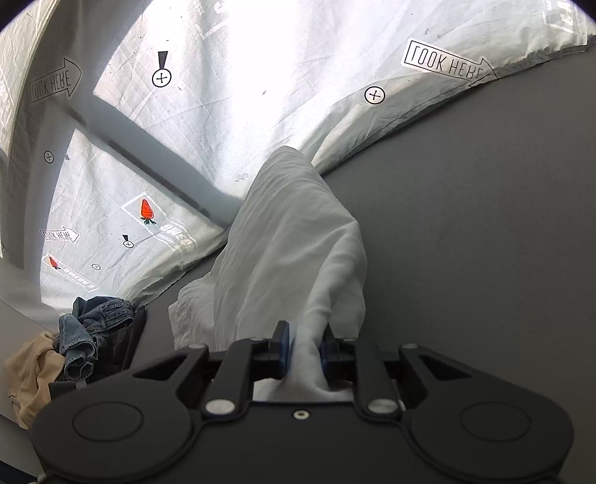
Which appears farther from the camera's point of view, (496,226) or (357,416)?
(496,226)

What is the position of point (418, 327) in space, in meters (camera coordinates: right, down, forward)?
(0.093, 0.057, 0.208)

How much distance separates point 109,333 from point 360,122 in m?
0.82

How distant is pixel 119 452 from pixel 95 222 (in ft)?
2.04

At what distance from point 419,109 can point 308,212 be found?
27.0 cm

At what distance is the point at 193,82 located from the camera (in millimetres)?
284

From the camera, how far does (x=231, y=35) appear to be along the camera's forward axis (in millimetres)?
240

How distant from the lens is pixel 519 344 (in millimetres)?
146

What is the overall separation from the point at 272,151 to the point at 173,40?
22.2 cm

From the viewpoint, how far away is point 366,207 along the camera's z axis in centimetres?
31.5

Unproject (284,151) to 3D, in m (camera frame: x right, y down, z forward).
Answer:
(-0.020, -0.105, 0.260)

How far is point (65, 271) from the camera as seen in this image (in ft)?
2.04

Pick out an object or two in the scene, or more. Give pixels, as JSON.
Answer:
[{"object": "tan cloth", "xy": [27, 376]}]

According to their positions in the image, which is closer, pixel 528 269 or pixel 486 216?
pixel 528 269

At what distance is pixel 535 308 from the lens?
14.7 centimetres

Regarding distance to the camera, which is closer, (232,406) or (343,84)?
(232,406)

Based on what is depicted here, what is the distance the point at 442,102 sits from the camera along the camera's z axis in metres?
0.30

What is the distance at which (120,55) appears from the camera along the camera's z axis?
22.7cm
